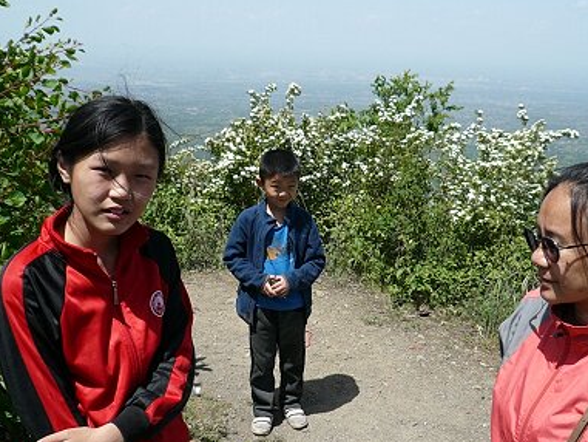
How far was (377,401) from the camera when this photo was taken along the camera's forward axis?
521 centimetres

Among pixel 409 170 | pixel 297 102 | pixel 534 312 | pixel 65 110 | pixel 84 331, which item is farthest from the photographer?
pixel 297 102

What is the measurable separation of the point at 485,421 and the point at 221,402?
2012 mm

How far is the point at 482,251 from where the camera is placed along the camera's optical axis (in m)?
7.33

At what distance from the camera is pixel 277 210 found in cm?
436

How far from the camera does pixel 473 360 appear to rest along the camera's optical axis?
597 cm

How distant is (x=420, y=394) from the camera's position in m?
5.36

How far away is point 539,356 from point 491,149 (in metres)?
6.45

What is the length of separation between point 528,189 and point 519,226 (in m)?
0.52

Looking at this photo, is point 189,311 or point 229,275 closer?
point 189,311

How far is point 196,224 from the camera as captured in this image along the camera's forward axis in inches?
349

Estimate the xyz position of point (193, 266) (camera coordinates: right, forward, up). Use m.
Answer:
(-1.26, 8.52, -0.58)

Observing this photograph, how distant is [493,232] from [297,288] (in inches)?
152

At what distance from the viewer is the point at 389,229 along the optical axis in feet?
25.5

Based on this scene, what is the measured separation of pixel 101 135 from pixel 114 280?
38cm

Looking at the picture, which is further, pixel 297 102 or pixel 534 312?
pixel 297 102

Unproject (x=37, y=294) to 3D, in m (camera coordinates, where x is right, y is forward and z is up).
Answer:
(-0.61, 1.63, -0.18)

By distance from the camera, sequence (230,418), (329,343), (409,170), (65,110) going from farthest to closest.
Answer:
1. (409,170)
2. (329,343)
3. (230,418)
4. (65,110)

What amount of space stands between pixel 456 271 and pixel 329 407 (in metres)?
2.71

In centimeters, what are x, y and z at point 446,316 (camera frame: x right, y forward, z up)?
(158, 685, -98)

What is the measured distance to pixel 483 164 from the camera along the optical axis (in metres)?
7.76

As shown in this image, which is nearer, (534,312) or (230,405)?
(534,312)

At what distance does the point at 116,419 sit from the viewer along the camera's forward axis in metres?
1.68
